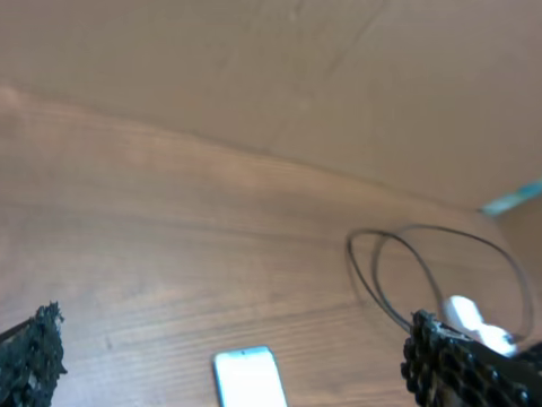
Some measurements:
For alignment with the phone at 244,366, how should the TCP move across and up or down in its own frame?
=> Right: 6 mm and down: 261 mm.
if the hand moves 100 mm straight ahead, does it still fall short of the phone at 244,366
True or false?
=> True.
